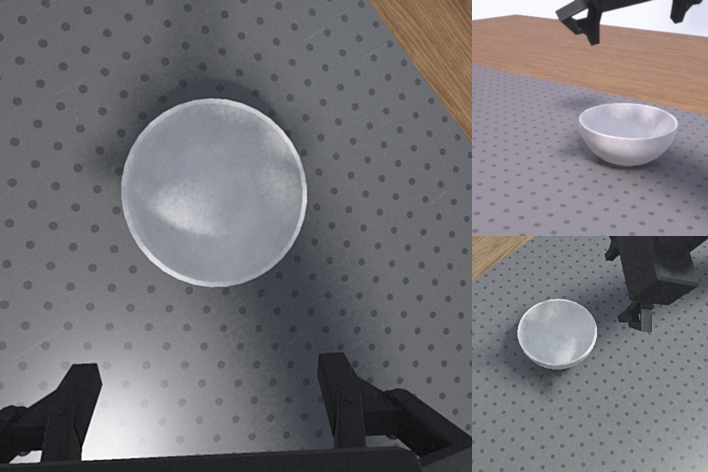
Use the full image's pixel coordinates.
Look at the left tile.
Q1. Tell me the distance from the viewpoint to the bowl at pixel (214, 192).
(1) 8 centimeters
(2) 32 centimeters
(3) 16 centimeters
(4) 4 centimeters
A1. (2) 32 centimeters

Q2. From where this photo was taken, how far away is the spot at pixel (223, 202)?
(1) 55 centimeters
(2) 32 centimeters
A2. (2) 32 centimeters

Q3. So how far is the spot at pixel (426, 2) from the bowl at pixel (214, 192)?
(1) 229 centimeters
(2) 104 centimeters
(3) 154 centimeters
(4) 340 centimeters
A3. (2) 104 centimeters

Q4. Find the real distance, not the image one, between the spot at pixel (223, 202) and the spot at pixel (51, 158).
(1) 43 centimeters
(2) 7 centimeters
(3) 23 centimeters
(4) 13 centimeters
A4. (4) 13 centimeters

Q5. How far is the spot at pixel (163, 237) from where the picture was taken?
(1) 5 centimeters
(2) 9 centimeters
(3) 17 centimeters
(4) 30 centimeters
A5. (4) 30 centimeters

